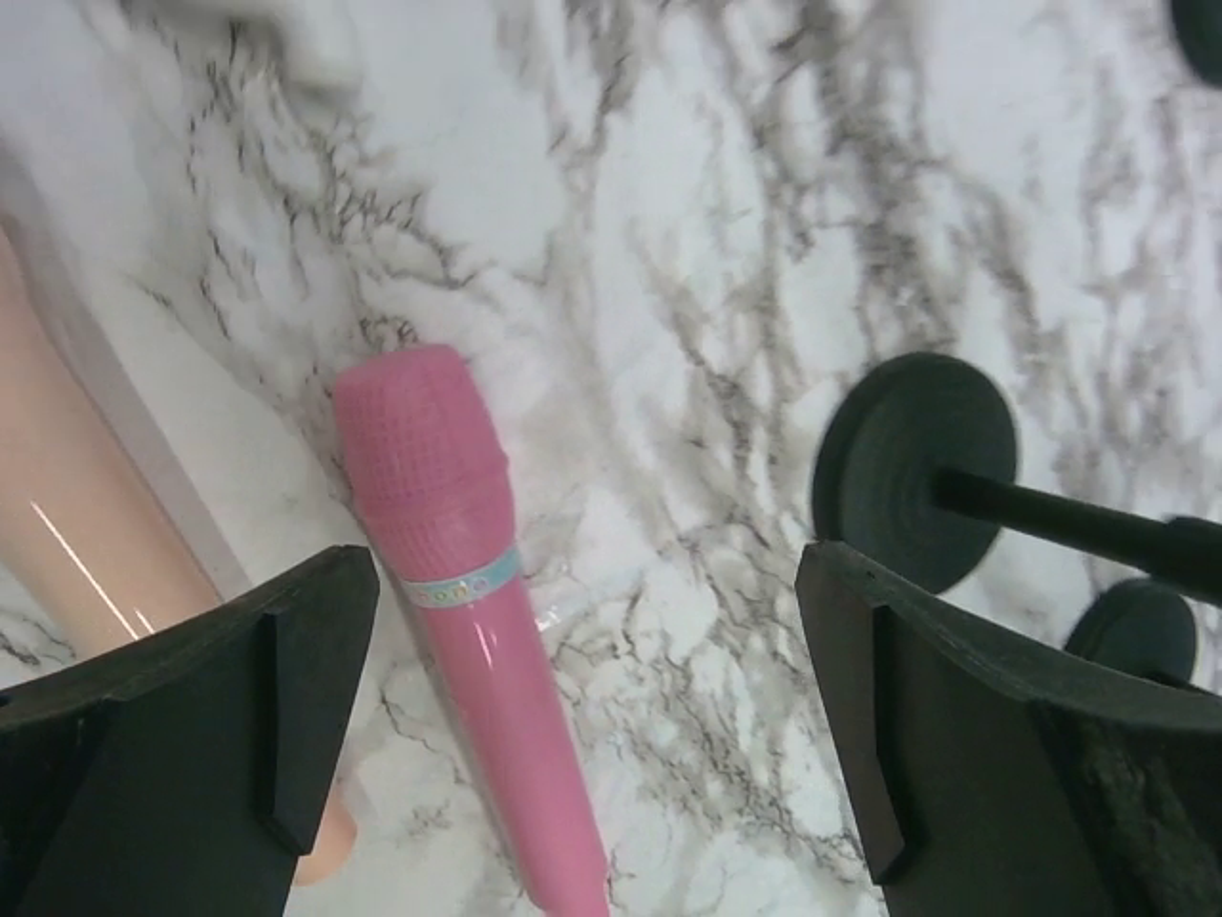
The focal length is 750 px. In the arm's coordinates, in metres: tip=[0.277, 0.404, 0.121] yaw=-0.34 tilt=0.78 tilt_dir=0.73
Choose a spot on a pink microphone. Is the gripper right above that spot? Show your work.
Pink microphone: at (426, 463)
Where the gripper would land: (488, 489)
Offset right in the image ≈ -0.016 m
Offset up in the image ≈ 0.009 m
Image right, in the arm's axes = (cos(yaw), sin(yaw)) = (cos(-0.34), sin(-0.34)) = (0.943, -0.333)
Image up, in the arm's axes = (-sin(yaw), cos(yaw)) = (0.333, 0.943)
Move = offset right × image right + offset up × image up = -0.016 × (0.943, -0.333) + 0.009 × (0.333, 0.943) = (-0.012, 0.014) m
Target = tip + move = (0.277, 0.404) + (-0.012, 0.014) = (0.265, 0.418) m
Distance to move = √((-0.012)² + 0.014²) = 0.018 m
Lined up (within 0.02 m)? 0.018 < 0.02, so yes
